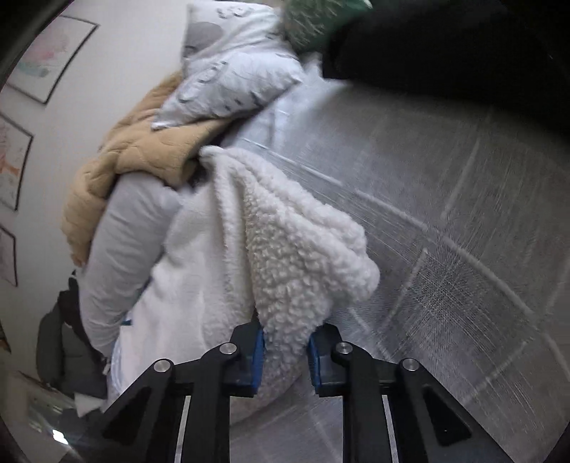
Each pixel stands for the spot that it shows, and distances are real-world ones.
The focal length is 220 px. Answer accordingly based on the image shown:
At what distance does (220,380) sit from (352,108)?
0.212 m

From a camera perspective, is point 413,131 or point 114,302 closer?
point 413,131

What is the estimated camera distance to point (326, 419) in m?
0.112

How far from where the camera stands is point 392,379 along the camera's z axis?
65 millimetres

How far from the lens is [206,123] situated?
41.0 centimetres

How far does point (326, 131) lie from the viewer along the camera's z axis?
0.179 m

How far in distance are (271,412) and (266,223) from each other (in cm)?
14.6

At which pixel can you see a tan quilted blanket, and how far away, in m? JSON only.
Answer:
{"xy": [143, 150], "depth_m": 0.374}

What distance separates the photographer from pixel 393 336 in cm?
10.5

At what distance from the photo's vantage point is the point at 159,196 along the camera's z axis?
1.322 feet

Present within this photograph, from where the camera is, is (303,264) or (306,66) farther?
(306,66)

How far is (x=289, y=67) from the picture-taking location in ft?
1.116

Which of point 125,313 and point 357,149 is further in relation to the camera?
point 125,313

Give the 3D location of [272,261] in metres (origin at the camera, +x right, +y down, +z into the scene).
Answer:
(-0.007, 0.006, 0.110)

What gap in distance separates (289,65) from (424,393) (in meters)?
0.526

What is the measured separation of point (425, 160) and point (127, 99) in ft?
3.773

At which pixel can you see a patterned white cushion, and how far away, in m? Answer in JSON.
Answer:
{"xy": [235, 71], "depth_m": 0.347}

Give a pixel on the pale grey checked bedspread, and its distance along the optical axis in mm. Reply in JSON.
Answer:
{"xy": [445, 232], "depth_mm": 87}

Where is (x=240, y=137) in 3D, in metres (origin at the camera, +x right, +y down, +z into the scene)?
(-0.098, -0.242, 0.423)

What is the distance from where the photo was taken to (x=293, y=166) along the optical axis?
0.208 meters
